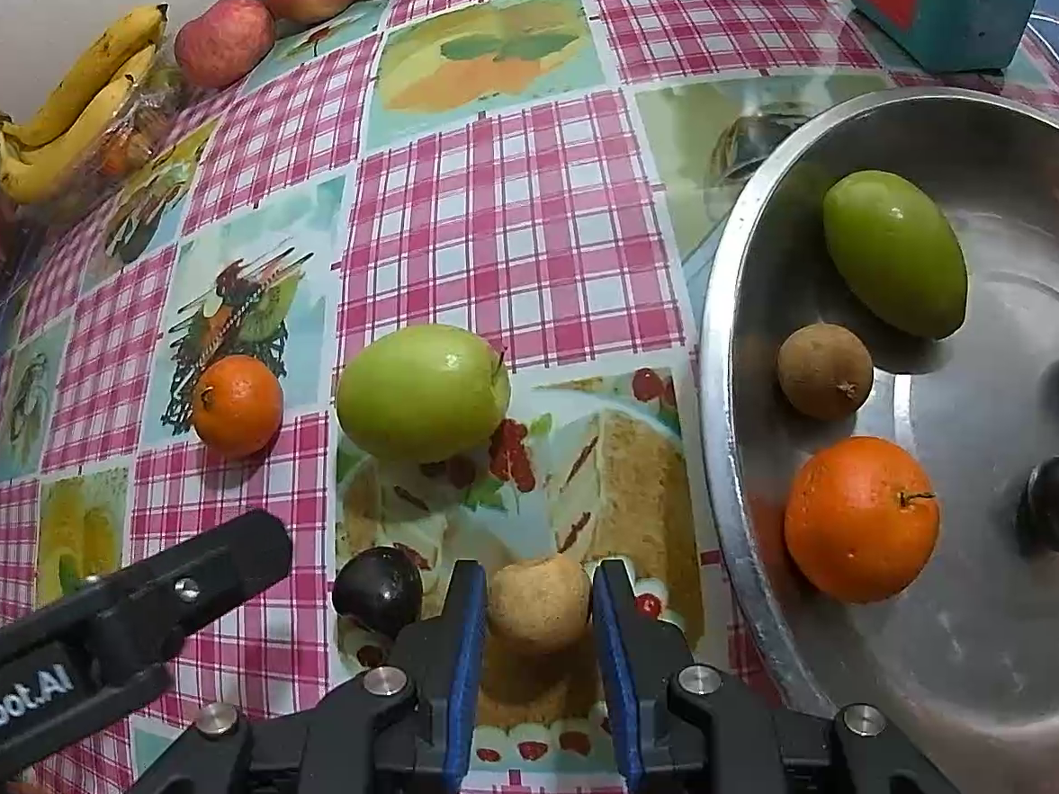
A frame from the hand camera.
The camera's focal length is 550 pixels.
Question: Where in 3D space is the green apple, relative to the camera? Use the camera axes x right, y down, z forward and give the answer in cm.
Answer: [-2.8, -0.8, 13.9]

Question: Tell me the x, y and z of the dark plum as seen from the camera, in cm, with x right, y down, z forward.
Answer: [-4.3, 4.3, 14.5]

